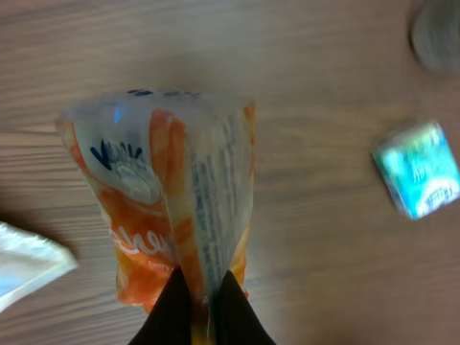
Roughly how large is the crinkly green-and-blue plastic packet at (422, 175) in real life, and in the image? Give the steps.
Actual span ≈ 7.6 cm
Opposite edges: (402, 132), (437, 208)
Span in pixels = √((437 - 402)² + (208 - 132)²) = 84 px
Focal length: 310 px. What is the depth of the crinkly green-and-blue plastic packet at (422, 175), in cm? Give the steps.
Distance from the camera = focal length · actual span / span in pixels = 310 · 7.6 / 84 = 28.0 cm
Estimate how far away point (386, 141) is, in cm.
28.3
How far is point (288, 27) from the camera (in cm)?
24.7
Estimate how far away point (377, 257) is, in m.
0.323
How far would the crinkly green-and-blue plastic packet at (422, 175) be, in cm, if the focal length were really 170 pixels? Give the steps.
Distance from the camera = focal length · actual span / span in pixels = 170 · 7.6 / 84 = 15.4 cm
